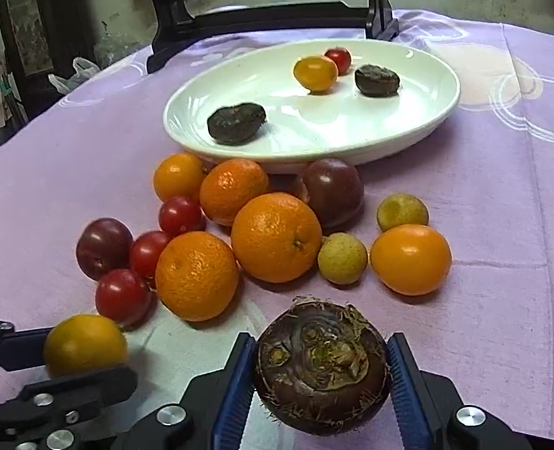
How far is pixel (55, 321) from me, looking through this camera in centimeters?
21.4 cm.
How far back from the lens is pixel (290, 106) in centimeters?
34.5 cm.
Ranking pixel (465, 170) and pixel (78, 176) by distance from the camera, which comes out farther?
Pixel (78, 176).
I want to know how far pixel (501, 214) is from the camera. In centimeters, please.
20.7 cm.
